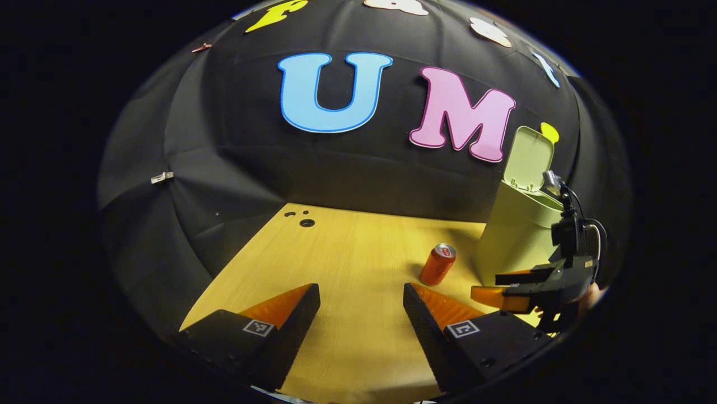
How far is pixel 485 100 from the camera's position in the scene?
36.5cm

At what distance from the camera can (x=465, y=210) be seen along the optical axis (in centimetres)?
64.6

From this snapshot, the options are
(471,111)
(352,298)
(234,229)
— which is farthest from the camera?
(234,229)

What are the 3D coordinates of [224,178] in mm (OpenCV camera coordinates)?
(-501, -120, 524)

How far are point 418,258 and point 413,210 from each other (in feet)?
0.762

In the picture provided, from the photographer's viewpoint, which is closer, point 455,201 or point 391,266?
point 391,266

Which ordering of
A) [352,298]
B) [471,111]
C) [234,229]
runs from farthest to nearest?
[234,229], [471,111], [352,298]

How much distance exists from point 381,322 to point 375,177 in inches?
18.65

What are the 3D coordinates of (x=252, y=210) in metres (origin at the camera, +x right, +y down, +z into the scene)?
(-0.428, 0.016, 0.634)

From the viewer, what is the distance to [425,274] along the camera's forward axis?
383mm

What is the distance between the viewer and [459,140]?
1.524 ft

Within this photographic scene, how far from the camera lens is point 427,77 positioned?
357 millimetres

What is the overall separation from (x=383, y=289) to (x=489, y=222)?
0.364 meters

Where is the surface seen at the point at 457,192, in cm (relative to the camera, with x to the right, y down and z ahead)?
(36.3, -6.3, 59.2)

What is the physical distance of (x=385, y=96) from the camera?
0.414 meters

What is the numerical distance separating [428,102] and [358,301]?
610 millimetres

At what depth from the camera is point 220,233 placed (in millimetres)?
564

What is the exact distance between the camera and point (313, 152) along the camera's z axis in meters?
0.528

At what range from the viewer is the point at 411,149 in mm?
507

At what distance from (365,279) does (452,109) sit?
59.2 centimetres

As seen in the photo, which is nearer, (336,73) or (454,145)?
(336,73)

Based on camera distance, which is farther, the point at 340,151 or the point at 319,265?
the point at 340,151

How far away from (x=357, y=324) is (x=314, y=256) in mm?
243
